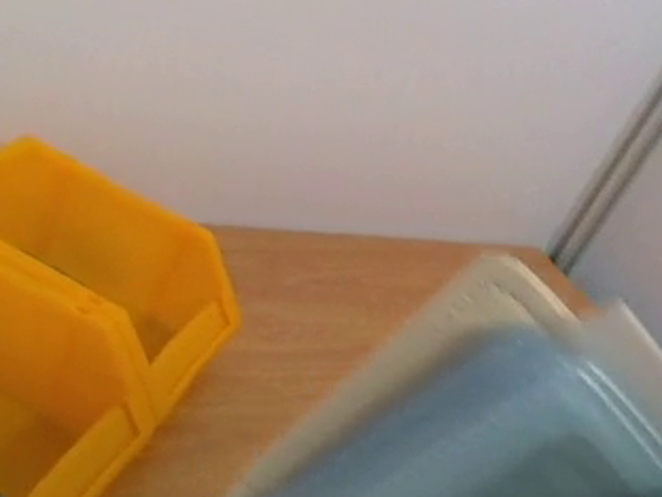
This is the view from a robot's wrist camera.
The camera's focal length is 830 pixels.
What's the depth of the spot at 315,96 in this frame? A rough figure will do.
Answer: 66 cm
What's the depth of the spot at 440,427 in this frame? A rough figure will do.
Answer: 10 cm
What's the depth of the spot at 523,45 in this frame? A rough figure will do.
Answer: 72 cm
What's the depth of the spot at 641,103 in this frame? A rough figure will do.
Answer: 85 cm
What's the depth of the spot at 327,113 in this frame? A rough figure will do.
Answer: 68 cm
What's the depth of the spot at 571,461 in this frame? A rough figure will do.
Answer: 10 cm
